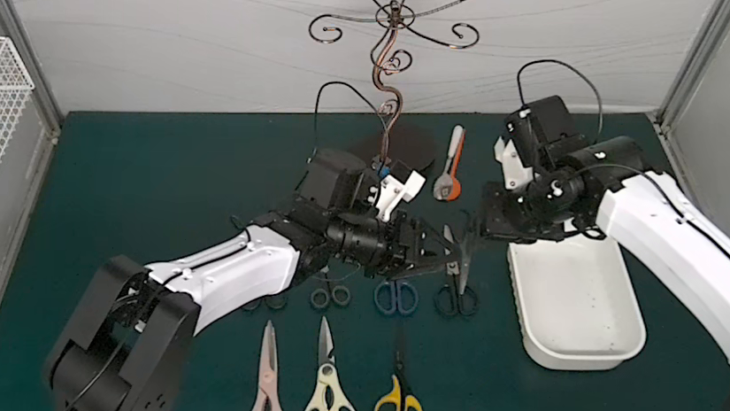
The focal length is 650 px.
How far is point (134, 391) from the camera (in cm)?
49.8
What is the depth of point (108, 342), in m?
0.530
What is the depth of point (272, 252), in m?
0.657
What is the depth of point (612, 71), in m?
1.203
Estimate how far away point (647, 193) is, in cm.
56.8
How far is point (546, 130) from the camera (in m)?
0.667
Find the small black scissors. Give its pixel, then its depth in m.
(341, 295), 0.990 m
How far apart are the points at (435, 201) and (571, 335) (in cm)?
31.2
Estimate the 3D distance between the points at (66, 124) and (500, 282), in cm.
85.9
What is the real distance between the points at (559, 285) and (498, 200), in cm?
28.9
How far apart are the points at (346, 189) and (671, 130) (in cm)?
84.2
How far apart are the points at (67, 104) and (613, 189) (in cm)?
103.0
